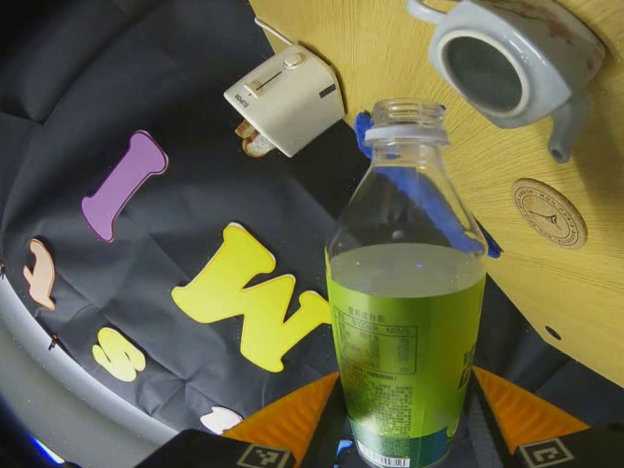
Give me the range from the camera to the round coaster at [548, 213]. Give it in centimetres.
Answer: approximately 21.4 centimetres
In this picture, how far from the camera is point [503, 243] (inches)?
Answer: approximately 15.0 inches
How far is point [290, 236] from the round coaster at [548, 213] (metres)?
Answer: approximately 0.503 metres
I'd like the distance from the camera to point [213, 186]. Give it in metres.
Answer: approximately 0.657 metres
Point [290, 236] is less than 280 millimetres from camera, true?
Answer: no
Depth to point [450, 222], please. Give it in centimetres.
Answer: approximately 8.7 centimetres
